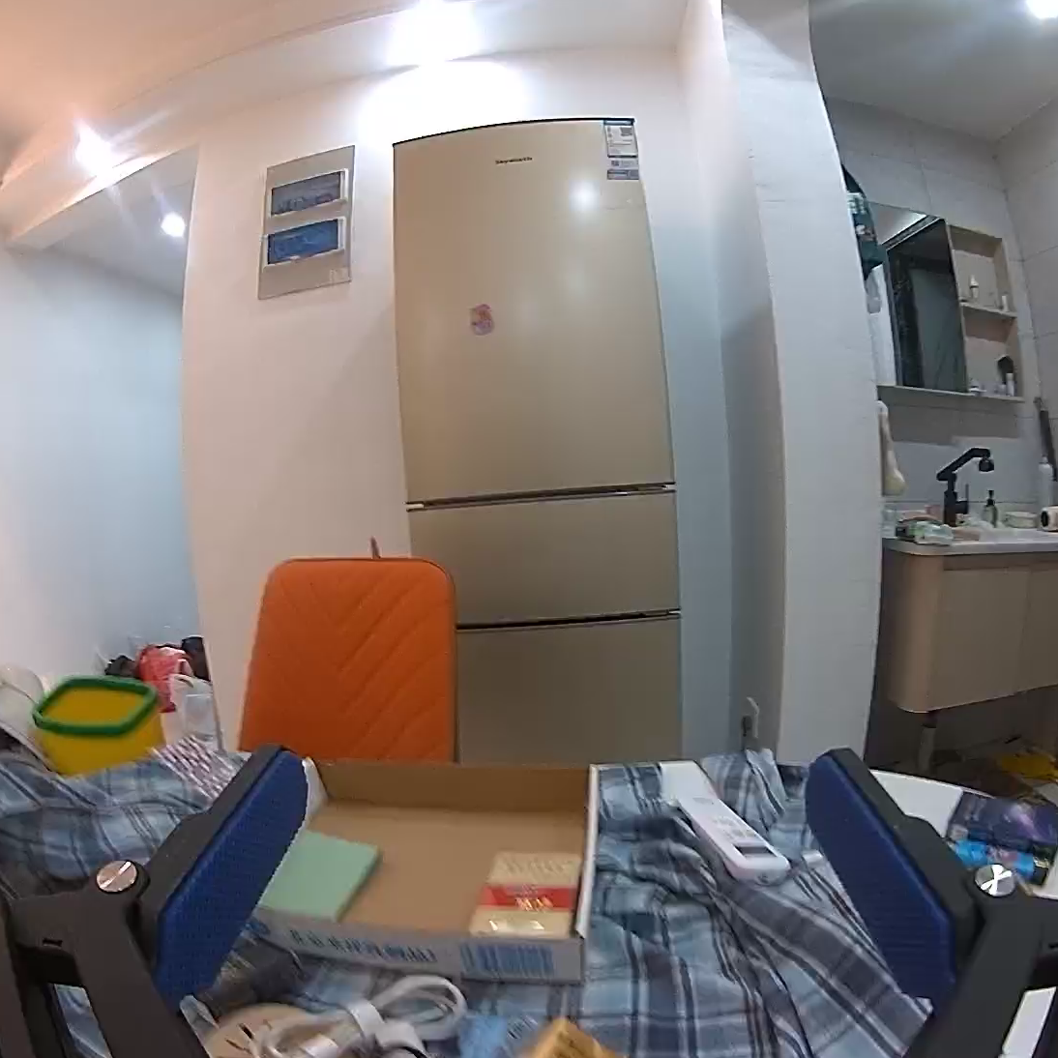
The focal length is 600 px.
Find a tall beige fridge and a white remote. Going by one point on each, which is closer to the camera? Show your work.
Tall beige fridge: pixel (529, 313), depth ≈ 106.5 cm
White remote: pixel (749, 855), depth ≈ 32.6 cm
Compare the depths: 32.6 < 106.5
Closer: white remote
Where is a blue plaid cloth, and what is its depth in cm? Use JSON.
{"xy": [765, 1021], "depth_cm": 22.4}
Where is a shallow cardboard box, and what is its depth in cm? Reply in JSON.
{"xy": [437, 820], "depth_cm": 43.6}
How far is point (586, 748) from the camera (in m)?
1.203
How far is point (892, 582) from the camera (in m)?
1.265
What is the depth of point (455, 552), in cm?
114.7
